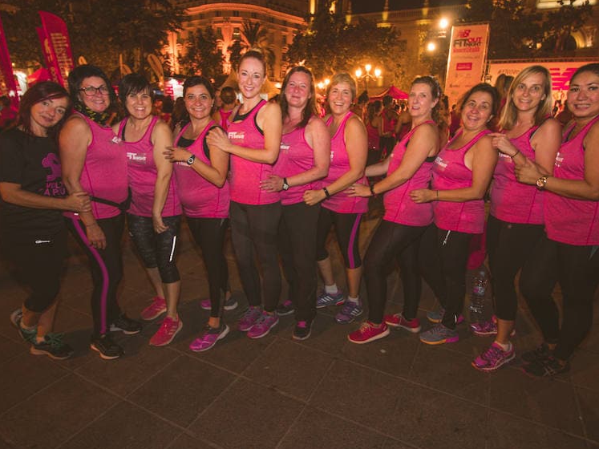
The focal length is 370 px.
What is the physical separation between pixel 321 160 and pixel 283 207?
533mm

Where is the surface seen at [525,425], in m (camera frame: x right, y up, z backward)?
(1.56, -1.39, -2.49)

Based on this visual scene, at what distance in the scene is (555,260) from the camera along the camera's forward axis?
2.79 m

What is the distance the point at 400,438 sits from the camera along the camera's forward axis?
2.41 meters

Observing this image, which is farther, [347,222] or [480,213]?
[347,222]

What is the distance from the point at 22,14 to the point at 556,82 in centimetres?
3207

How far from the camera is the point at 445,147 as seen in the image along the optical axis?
3211mm

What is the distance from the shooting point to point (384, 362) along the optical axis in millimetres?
3179

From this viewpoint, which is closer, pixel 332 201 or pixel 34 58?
pixel 332 201

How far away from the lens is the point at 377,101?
996 cm

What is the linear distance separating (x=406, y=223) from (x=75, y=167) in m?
2.66

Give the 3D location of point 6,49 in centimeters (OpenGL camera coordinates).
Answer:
(-748, 447, -949)

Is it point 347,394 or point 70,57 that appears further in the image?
point 70,57

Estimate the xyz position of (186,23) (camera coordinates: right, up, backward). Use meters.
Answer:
(-24.32, 43.32, -79.45)

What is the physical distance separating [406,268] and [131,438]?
8.48ft

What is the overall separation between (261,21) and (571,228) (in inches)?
3401

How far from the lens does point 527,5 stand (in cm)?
4919

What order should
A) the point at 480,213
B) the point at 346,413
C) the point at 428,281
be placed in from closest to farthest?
the point at 346,413, the point at 480,213, the point at 428,281

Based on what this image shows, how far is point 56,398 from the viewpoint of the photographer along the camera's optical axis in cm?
276

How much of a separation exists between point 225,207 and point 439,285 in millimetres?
2198

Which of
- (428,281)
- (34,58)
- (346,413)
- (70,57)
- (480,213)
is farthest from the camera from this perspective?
(34,58)

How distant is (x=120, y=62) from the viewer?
14281 millimetres

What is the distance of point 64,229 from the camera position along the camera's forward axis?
3075 millimetres
